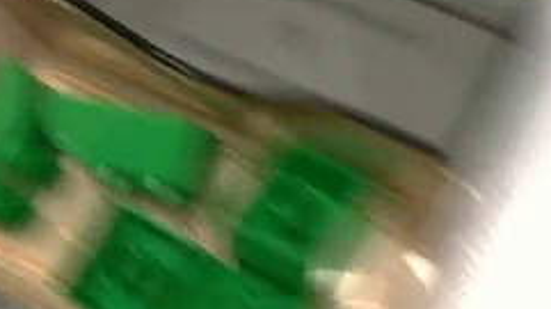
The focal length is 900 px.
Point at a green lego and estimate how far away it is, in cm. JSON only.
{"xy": [156, 154], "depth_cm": 26.0}
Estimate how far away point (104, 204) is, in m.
0.284
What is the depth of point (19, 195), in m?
0.278
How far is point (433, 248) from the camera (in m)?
0.275
